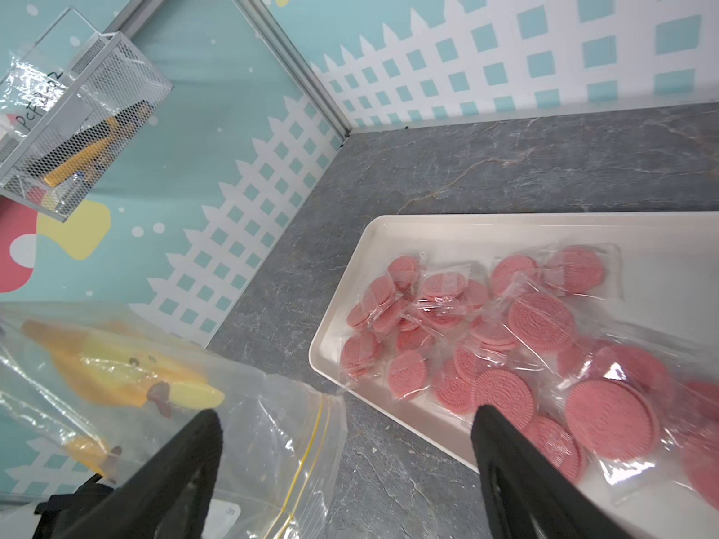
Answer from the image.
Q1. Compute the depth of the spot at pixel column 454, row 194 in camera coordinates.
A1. Maybe 429 mm.

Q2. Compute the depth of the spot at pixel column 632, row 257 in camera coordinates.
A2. Maybe 267 mm.

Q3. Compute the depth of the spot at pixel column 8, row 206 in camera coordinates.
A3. Maybe 464 mm.

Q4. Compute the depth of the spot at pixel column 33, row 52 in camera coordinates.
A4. Maybe 409 mm.

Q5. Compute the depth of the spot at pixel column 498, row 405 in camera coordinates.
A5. Maybe 248 mm.

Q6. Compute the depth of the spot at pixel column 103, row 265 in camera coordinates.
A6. Maybe 558 mm.

